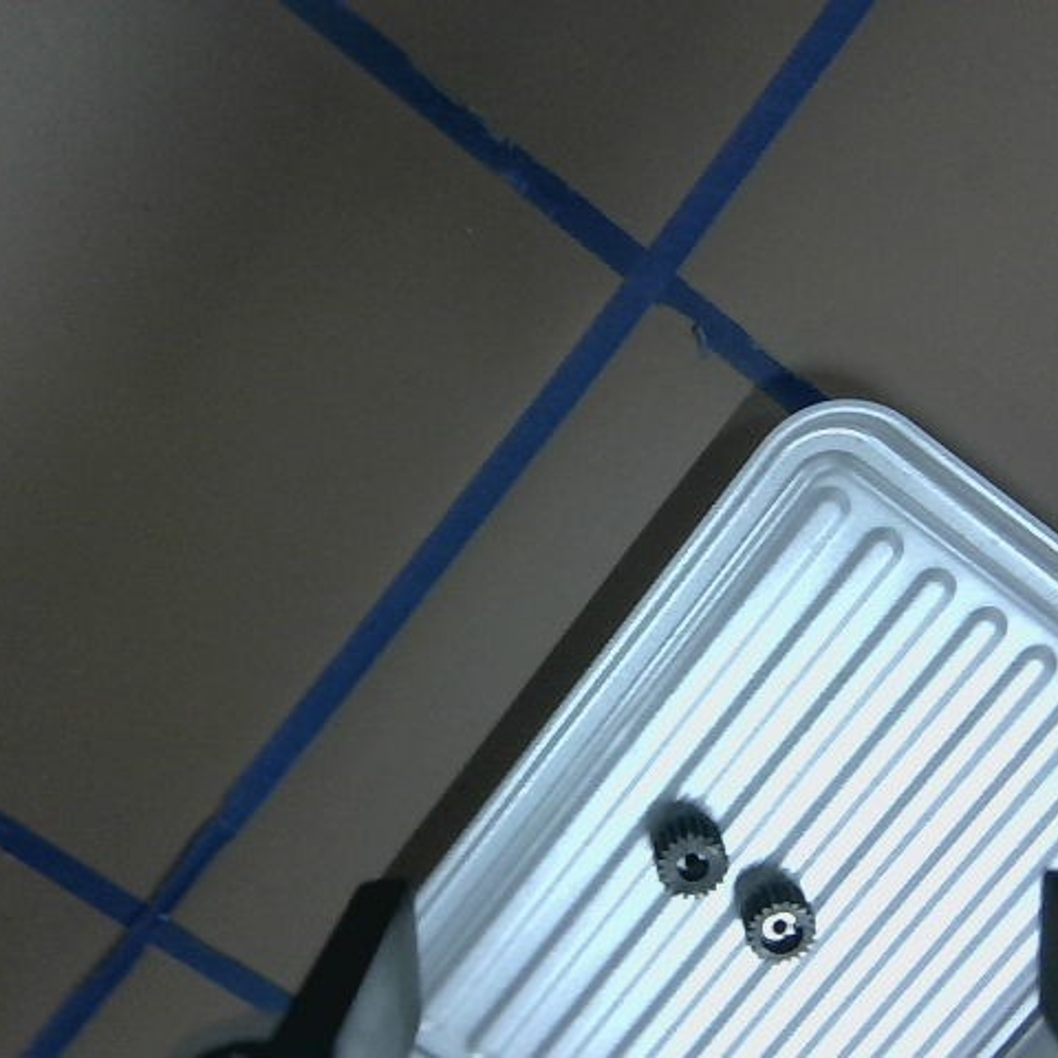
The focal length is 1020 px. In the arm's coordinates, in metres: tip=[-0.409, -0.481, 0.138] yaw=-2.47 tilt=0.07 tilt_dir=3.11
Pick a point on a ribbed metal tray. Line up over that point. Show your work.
Ribbed metal tray: at (918, 706)
Spot straight below the gripper: (664, 667)
Gap right in the picture ≈ 0.075 m
Gap up in the picture ≈ -0.015 m
Picture right, in the arm's axes = (cos(yaw), sin(yaw)) = (cos(-2.47), sin(-2.47)) = (-0.783, -0.622)
Picture up, in the arm's axes = (-sin(yaw), cos(yaw)) = (0.622, -0.783)
Move = gap right * picture right + gap up * picture up = 0.075 * (-0.783, -0.622) + (-0.015) * (0.622, -0.783) = (-0.068, -0.035) m
Target = tip + move = (-0.409, -0.481) + (-0.068, -0.035) = (-0.477, -0.516) m
Distance to move = sqrt((-0.068)^2 + (-0.035)^2) = 0.076 m
Lined up before the move (within 0.02 m)? 0.076 >= 0.02, so no
